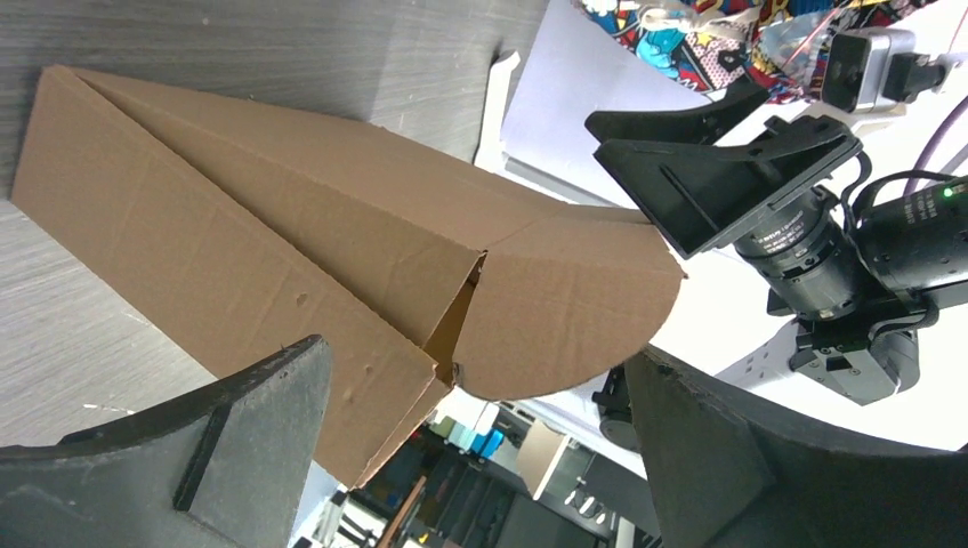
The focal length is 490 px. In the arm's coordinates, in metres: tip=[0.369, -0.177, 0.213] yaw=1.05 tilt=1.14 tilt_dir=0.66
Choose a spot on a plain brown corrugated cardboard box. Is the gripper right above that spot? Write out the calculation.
Plain brown corrugated cardboard box: pixel (273, 223)
Spot straight below the gripper: (475, 336)
Gap right in the picture ~ 0.005 m, ignoring height (the point only appears left of the landing spot because of the viewpoint)
Gap up in the picture ~ -0.006 m, ignoring height (the point only appears above the landing spot because of the viewpoint)
Picture right, in the arm's axes = (cos(yaw), sin(yaw)) = (cos(1.05), sin(1.05)) = (0.498, 0.867)
Picture up, in the arm's axes = (-sin(yaw), cos(yaw)) = (-0.867, 0.498)
Move = gap right * picture right + gap up * picture up = 0.005 * (0.498, 0.867) + (-0.006) * (-0.867, 0.498) = (0.008, 0.001) m
Target = tip + move = (0.369, -0.177) + (0.008, 0.001) = (0.377, -0.176) m
Length of the move = sqrt(0.008**2 + 0.001**2) = 0.008 m
Lined up (within 0.02 m)? 0.008 < 0.02, so yes
